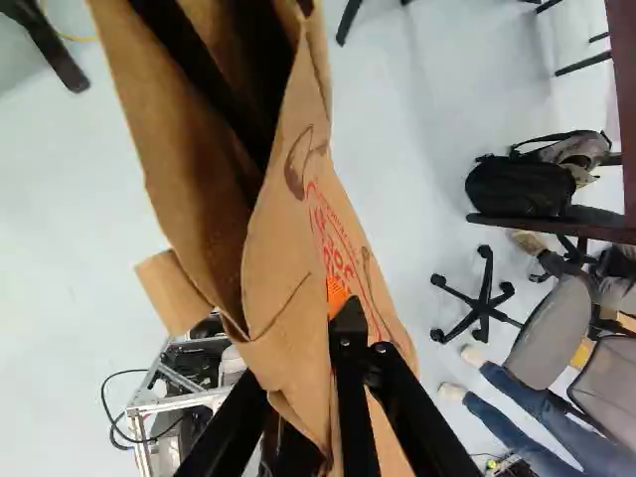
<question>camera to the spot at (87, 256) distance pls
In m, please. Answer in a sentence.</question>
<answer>The camera sees the spot at (87, 256) at a depth of 0.89 m.</answer>
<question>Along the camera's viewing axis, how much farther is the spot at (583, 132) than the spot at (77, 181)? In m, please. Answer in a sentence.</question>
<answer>The camera's distance to the spot at (583, 132) is greater than its distance to the spot at (77, 181) by 0.43 m.</answer>
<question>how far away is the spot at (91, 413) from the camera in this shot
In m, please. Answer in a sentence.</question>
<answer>The spot at (91, 413) sits 1.02 m from the camera.</answer>
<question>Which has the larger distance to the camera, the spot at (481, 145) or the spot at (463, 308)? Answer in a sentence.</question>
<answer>Between the spot at (481, 145) and the spot at (463, 308), the object deeper in the scene is the spot at (463, 308).</answer>
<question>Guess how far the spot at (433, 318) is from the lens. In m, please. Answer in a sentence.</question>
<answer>The camera depth at the spot at (433, 318) is 1.53 m.</answer>
